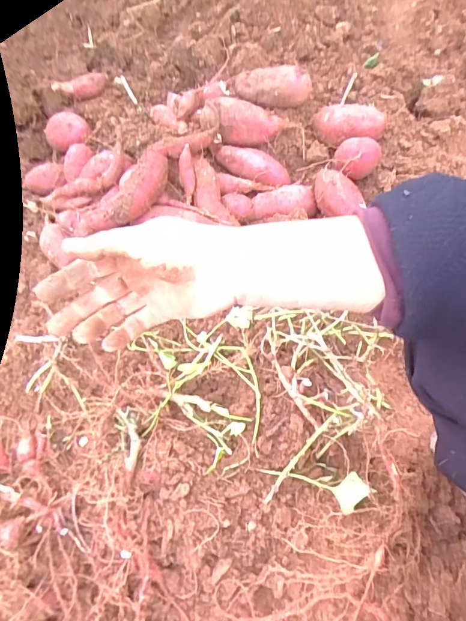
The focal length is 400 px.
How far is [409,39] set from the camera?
38.03 inches

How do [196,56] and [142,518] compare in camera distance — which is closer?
[142,518]

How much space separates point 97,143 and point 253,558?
0.84 meters

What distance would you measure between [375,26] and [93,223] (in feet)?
2.89

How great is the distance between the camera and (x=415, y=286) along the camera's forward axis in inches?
10.22

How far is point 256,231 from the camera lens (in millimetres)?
289

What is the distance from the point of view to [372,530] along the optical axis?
0.51 meters

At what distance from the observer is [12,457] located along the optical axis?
1.935ft

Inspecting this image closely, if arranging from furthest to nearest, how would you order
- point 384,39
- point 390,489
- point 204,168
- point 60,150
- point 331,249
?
1. point 384,39
2. point 60,150
3. point 204,168
4. point 390,489
5. point 331,249

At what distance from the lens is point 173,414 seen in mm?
600

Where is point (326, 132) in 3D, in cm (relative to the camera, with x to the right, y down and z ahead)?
(18.8, -35.7, 79.8)

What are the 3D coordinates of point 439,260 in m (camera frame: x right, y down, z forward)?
(0.132, -0.032, 0.255)

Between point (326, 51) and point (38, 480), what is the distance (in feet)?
3.33

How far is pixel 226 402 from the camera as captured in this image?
62.6cm

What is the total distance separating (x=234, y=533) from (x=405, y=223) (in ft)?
1.60

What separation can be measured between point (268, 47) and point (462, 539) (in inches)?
40.29

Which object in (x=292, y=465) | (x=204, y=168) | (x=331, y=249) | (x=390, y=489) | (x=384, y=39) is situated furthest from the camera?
(x=384, y=39)

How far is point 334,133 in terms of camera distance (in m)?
0.79

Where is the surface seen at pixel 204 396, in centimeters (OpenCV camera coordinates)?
(-4.6, 13.8, 64.0)

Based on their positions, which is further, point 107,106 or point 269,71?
point 107,106

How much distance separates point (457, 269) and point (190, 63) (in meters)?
0.86

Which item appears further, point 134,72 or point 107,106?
point 134,72

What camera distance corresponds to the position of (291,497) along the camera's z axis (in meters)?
0.58
